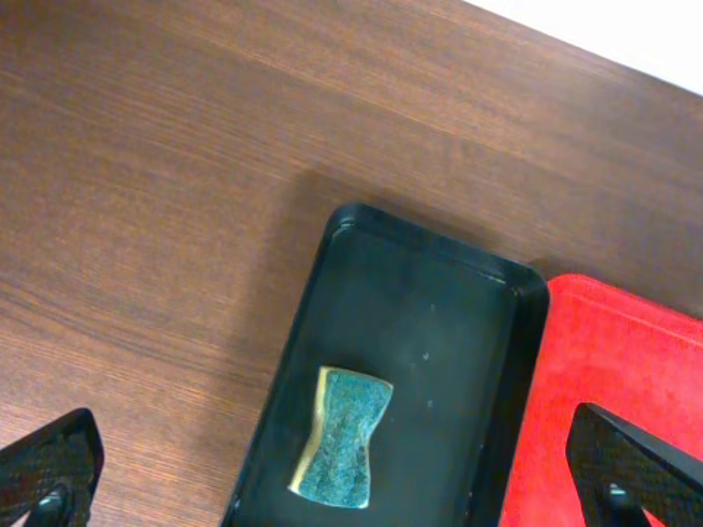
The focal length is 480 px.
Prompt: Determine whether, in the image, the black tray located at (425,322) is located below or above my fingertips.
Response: Above.

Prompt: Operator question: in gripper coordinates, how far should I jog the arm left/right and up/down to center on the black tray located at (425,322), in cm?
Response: 7.3 cm to the right, 14.6 cm down.

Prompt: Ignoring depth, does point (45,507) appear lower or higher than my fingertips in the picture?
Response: Lower.

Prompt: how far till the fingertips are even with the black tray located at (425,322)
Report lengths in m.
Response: Approx. 0.265 m.

